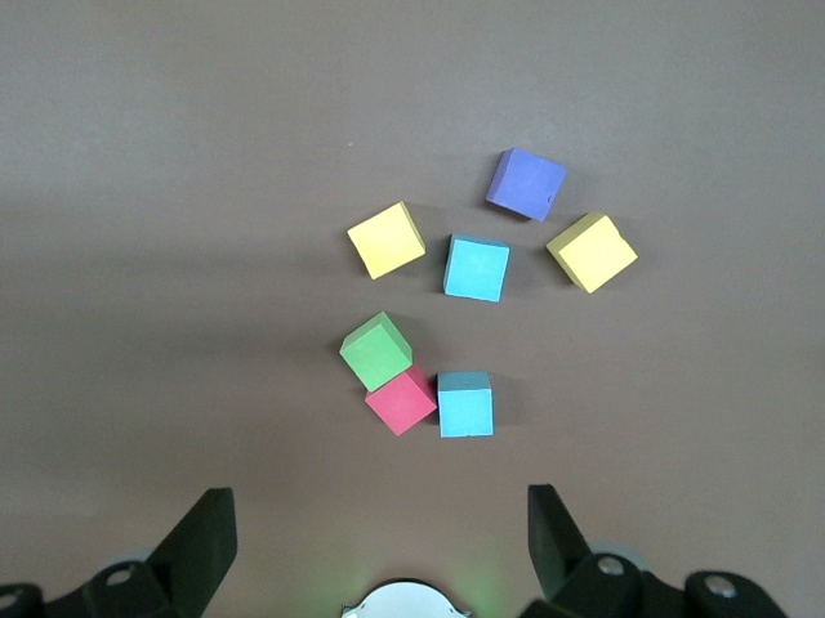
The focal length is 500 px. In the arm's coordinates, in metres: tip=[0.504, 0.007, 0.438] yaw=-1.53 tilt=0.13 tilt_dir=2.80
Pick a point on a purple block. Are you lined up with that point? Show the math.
Purple block: at (529, 180)
Where the gripper would land: (420, 273)
Error right in the picture ≈ 0.114 m
Error up in the picture ≈ 0.104 m
Picture right, in the arm's axes = (cos(yaw), sin(yaw)) = (cos(-1.53), sin(-1.53)) = (0.041, -0.999)
Picture up, in the arm's axes = (-sin(yaw), cos(yaw)) = (0.999, 0.041)
Move = error right × picture right + error up × picture up = 0.114 × (0.041, -0.999) + 0.104 × (0.999, 0.041) = (0.109, -0.110) m
New position = tip + move = (0.504, 0.007) + (0.109, -0.110) = (0.613, -0.103) m
Distance to move = √(0.109² + (-0.110)²) = 0.155 m
Lined up (within 0.02 m)? 0.155 ≥ 0.02, so no
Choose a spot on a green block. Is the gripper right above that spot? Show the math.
Green block: at (377, 350)
Where the gripper would land: (420, 273)
Error right in the picture ≈ -0.047 m
Error up in the picture ≈ -0.075 m
Picture right, in the arm's axes = (cos(yaw), sin(yaw)) = (cos(-1.53), sin(-1.53)) = (0.041, -0.999)
Picture up, in the arm's axes = (-sin(yaw), cos(yaw)) = (0.999, 0.041)
Move = error right × picture right + error up × picture up = -0.047 × (0.041, -0.999) + (-0.075) × (0.999, 0.041) = (-0.077, 0.044) m
New position = tip + move = (0.504, 0.007) + (-0.077, 0.044) = (0.427, 0.051) m
Distance to move = √((-0.077)² + 0.044²) = 0.089 m
Lined up (within 0.02 m)? 0.089 ≥ 0.02, so no
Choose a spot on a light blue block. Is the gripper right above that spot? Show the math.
Light blue block: at (477, 263)
Where the gripper would land: (420, 273)
Error right in the picture ≈ 0.063 m
Error up in the picture ≈ 0.019 m
Picture right, in the arm's axes = (cos(yaw), sin(yaw)) = (cos(-1.53), sin(-1.53)) = (0.041, -0.999)
Picture up, in the arm's axes = (-sin(yaw), cos(yaw)) = (0.999, 0.041)
Move = error right × picture right + error up × picture up = 0.063 × (0.041, -0.999) + 0.019 × (0.999, 0.041) = (0.022, -0.062) m
New position = tip + move = (0.504, 0.007) + (0.022, -0.062) = (0.526, -0.055) m
Distance to move = √(0.022² + (-0.062)²) = 0.066 m
Lined up (within 0.02 m)? 0.066 ≥ 0.02, so no
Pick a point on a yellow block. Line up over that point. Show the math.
Yellow block: at (591, 250)
Where the gripper would land: (420, 273)
Error right in the picture ≈ 0.180 m
Error up in the picture ≈ 0.033 m
Picture right, in the arm's axes = (cos(yaw), sin(yaw)) = (cos(-1.53), sin(-1.53)) = (0.041, -0.999)
Picture up, in the arm's axes = (-sin(yaw), cos(yaw)) = (0.999, 0.041)
Move = error right × picture right + error up × picture up = 0.180 × (0.041, -0.999) + 0.033 × (0.999, 0.041) = (0.040, -0.178) m
New position = tip + move = (0.504, 0.007) + (0.040, -0.178) = (0.544, -0.171) m
Distance to move = √(0.040² + (-0.178)²) = 0.182 m
Lined up to begin with (within 0.02 m)? 0.182 ≥ 0.02, so no
